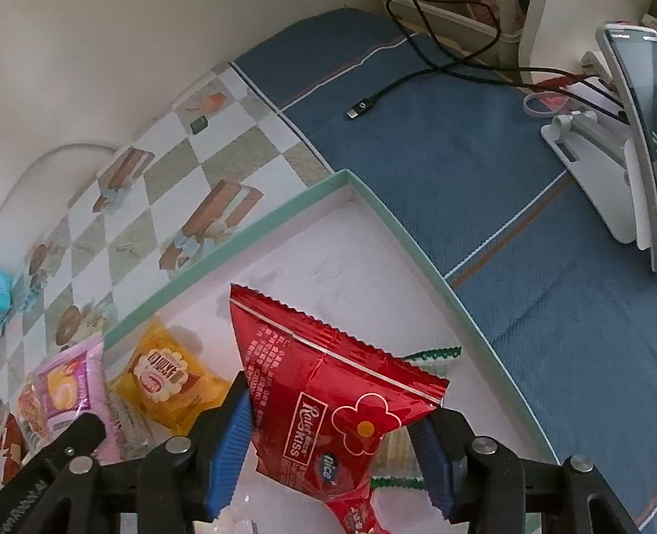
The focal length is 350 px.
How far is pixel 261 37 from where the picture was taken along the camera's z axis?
15.09 inches

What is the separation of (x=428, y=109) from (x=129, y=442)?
336 mm

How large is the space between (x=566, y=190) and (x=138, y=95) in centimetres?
46.8

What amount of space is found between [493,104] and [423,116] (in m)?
0.063

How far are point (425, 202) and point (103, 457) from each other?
9.91 inches

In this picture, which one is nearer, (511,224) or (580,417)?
(580,417)

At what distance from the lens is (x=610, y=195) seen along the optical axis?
0.583 ft

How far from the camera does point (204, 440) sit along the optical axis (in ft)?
0.240

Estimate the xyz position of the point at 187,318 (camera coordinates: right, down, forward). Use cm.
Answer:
(-10.2, 3.7, 23.3)

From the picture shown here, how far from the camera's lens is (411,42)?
29.9cm

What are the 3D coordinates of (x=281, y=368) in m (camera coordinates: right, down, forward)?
(-0.014, 0.029, 0.096)

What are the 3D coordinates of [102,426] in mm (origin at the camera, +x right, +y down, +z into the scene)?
(-123, 84, 142)

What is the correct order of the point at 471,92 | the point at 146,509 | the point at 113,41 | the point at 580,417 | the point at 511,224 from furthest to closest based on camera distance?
the point at 113,41 → the point at 471,92 → the point at 511,224 → the point at 580,417 → the point at 146,509

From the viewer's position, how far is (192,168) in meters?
0.304

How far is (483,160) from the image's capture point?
22.1 centimetres

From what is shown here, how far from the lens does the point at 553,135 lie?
209mm

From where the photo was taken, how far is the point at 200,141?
0.320 meters

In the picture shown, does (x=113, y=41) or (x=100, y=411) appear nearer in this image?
(x=100, y=411)

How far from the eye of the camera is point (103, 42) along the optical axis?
27.6 cm

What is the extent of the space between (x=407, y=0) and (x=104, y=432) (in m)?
0.520

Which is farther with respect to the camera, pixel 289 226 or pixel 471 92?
pixel 471 92

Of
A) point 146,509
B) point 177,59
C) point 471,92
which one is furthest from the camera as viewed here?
point 177,59

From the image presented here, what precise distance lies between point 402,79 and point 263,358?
0.279 m
